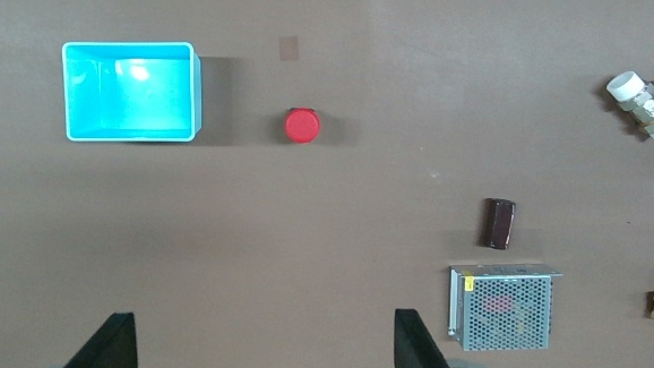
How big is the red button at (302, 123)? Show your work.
Actual span ~ 3.9 cm
Edge pixels: (302, 108), (302, 143)
Span in pixels = 143 - 108 = 35 px
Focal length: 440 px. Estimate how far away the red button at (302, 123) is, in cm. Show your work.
Depth = focal length * actual span / span in pixels = 440 * 3.9 / 35 = 49.0 cm
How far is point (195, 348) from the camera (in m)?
0.589
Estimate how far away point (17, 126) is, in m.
0.555
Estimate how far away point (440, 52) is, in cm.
54.8
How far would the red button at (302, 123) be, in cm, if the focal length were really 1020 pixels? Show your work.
Depth = focal length * actual span / span in pixels = 1020 * 3.9 / 35 = 113.7 cm
